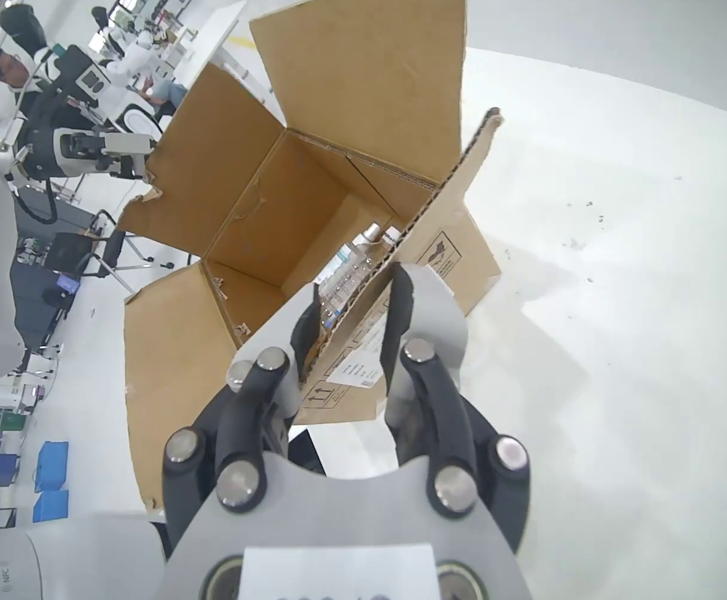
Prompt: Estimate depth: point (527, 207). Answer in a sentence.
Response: The distance from the camera to point (527, 207) comes out to 33.2 cm.

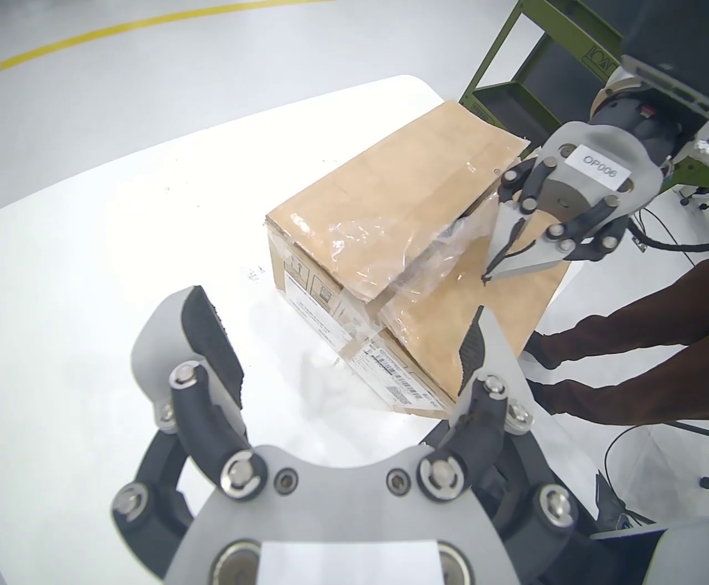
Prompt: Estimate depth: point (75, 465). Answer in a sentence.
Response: The distance from the camera to point (75, 465) comes out to 26.1 cm.

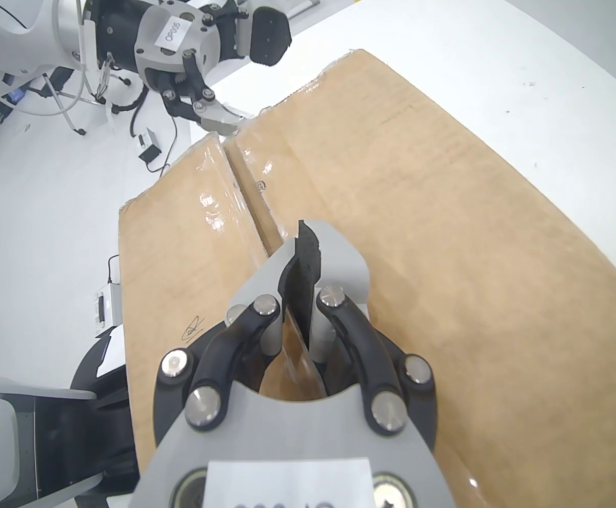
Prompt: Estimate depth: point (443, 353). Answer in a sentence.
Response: The distance from the camera to point (443, 353) comes out to 9.7 cm.

